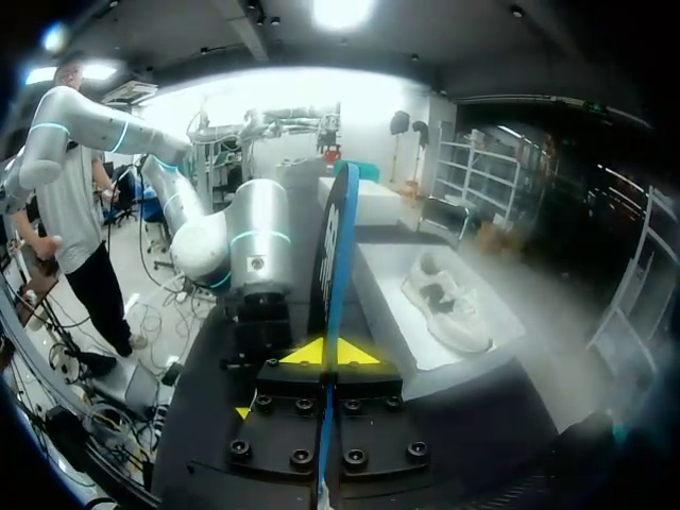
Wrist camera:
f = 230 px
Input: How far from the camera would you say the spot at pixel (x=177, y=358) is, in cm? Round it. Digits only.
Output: 103
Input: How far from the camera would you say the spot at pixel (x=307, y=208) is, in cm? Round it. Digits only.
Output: 113
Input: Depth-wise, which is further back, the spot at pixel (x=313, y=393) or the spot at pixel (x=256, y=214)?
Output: spot at pixel (x=256, y=214)
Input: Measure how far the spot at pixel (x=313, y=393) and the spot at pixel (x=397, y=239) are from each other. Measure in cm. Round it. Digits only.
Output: 84
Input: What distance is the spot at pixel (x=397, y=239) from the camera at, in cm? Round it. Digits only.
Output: 86
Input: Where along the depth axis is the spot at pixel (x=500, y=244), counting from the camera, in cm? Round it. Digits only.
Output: 247
